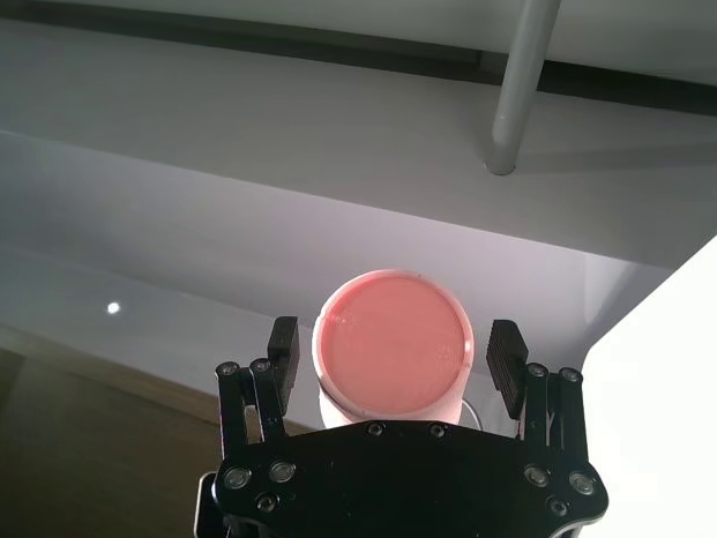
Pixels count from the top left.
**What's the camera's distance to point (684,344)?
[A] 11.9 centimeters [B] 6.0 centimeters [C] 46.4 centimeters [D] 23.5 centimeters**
[C] 46.4 centimeters

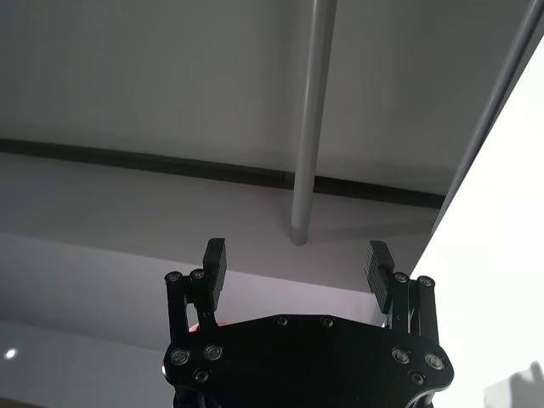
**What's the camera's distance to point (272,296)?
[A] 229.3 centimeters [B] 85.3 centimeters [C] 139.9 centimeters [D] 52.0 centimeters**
[B] 85.3 centimeters

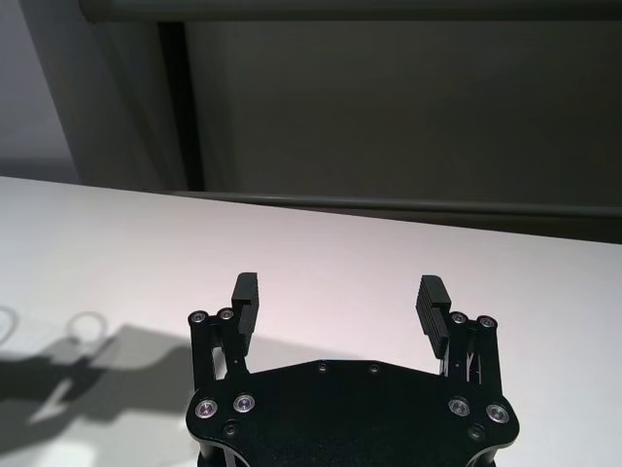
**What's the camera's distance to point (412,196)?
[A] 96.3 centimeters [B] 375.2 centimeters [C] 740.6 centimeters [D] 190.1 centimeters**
[A] 96.3 centimeters

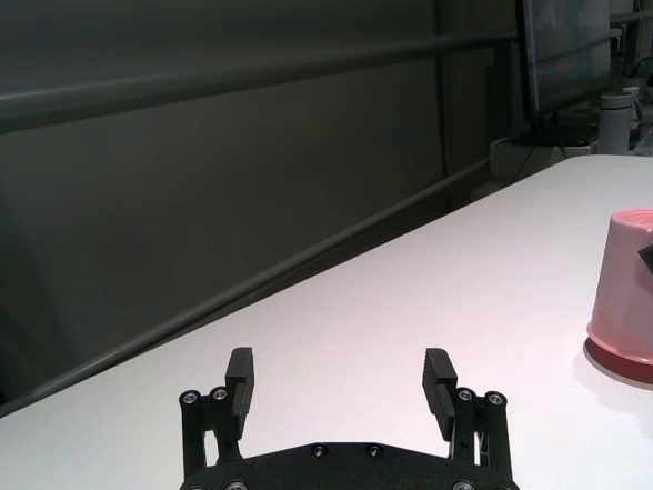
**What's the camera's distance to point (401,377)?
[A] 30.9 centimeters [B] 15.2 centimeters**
[A] 30.9 centimeters

